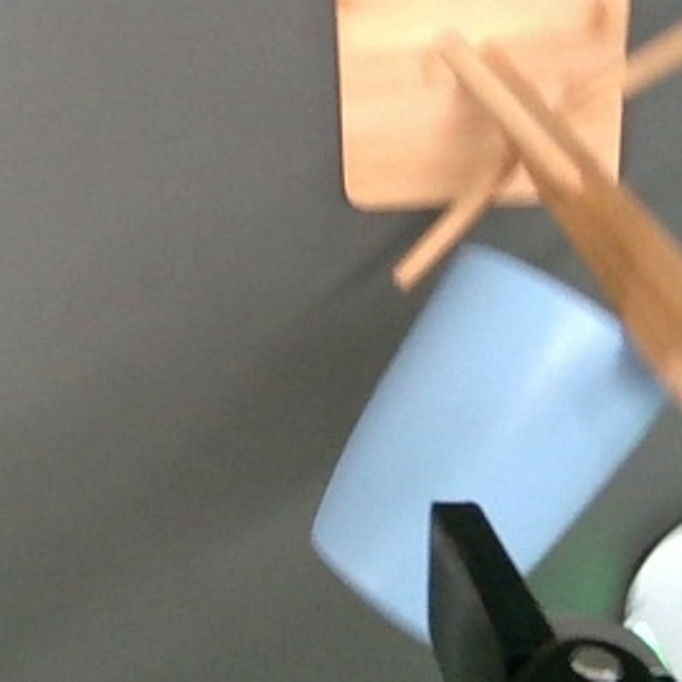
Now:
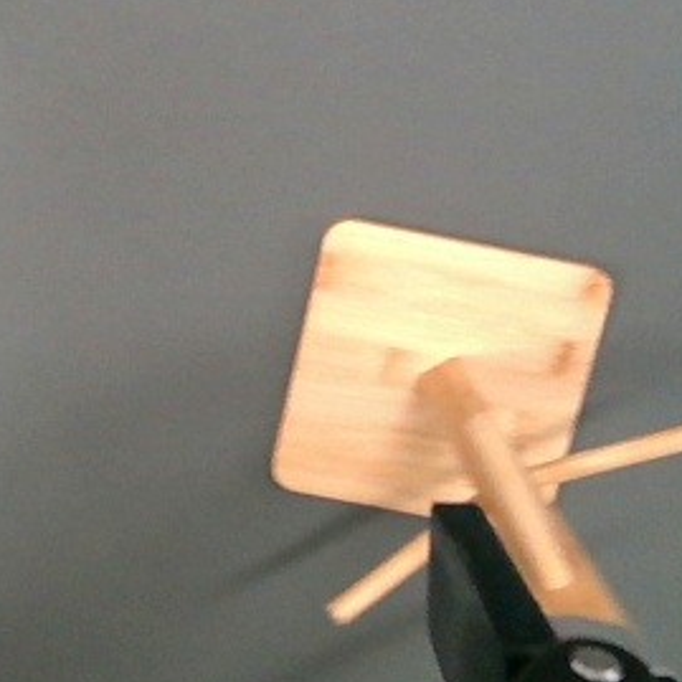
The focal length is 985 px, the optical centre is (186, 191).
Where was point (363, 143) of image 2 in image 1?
out of view
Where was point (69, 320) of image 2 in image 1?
[111, 70]
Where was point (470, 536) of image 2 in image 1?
on the gripper
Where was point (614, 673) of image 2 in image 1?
on the gripper
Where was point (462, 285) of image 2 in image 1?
out of view
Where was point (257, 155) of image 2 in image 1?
out of view
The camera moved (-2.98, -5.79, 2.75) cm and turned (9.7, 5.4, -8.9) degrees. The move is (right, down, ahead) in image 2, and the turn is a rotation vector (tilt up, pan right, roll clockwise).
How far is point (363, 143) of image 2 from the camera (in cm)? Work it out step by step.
Match in image 1: out of view, so can't triangulate
Depth by eye: about 54.3 cm
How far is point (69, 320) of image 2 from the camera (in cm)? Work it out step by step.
Match in image 1: (111, 70)
Lens distortion: small
Corrected for the turn = (111, 70) rotated by (-9.7, -5.4, 8.9) degrees = (25, 219)
Parallax in y = 219 - 320 = -101 px
Pixels from centre = 219 - 191 = 28 px
Depth = (focal length * move down - pixels from centre * move ahead) / parallax = (985 * (-5.79) - 28 * 2.75) / (-101) = (-5703.15 - 77) / (-101) = -5780.15 / (-101) = 57.2 cm
